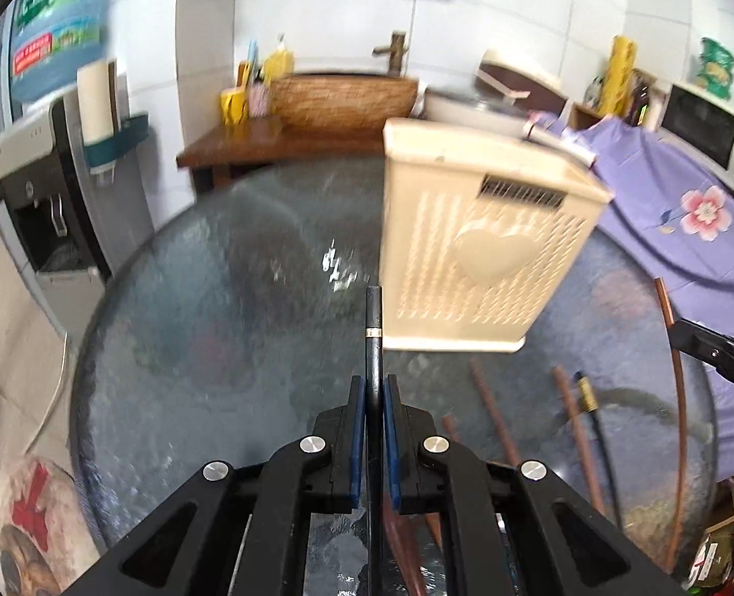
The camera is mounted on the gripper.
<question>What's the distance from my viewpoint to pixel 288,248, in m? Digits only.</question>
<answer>0.342</answer>
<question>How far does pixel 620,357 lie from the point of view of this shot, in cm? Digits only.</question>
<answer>25.2</answer>
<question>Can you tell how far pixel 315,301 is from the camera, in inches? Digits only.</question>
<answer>11.2</answer>
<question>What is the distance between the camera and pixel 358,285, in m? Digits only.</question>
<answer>0.304</answer>
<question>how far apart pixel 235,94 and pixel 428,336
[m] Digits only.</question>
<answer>0.922</answer>
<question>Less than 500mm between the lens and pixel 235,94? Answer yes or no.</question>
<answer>no</answer>
